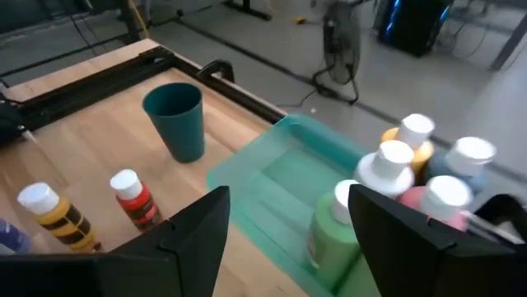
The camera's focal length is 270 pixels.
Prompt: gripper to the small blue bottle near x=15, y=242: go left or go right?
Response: Relative to the gripper, the small blue bottle near x=15, y=242 is on the left.

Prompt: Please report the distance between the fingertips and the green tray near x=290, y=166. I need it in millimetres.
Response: The green tray near x=290, y=166 lies roughly 320 millimetres from the fingertips.

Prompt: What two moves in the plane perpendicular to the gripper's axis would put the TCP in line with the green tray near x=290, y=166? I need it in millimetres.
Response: In the tool frame, pointing the fingers straight at the green tray near x=290, y=166 calls for a shift of 23 millimetres to the right and 121 millimetres down.

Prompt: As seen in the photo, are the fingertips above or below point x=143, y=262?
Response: The fingertips appear above point x=143, y=262 in the photo.

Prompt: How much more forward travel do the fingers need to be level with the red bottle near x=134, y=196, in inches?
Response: The fingertips would draw even with the red bottle near x=134, y=196 after a forward move of 6.2 inches.

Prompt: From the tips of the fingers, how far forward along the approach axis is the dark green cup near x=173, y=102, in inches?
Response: The forward distance from the fingertips along the gripper's axis to the dark green cup near x=173, y=102 is 12.3 inches.

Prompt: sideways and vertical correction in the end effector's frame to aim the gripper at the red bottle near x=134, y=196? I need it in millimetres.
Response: In the gripper frame, pointing the fingers straight at the red bottle near x=134, y=196 calls for a shift of 158 millimetres to the left and 96 millimetres down.

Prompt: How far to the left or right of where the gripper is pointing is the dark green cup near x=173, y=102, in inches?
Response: Lining my fingers up with the dark green cup near x=173, y=102 takes a sideways move of 6.2 inches to the left.

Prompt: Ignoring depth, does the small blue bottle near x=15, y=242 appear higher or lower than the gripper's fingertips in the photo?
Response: The small blue bottle near x=15, y=242 is lower in the photo.

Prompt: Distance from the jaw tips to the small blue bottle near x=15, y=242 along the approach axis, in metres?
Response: Along the tool axis, the small blue bottle near x=15, y=242 sits beyond the tool tip by 0.156 metres.

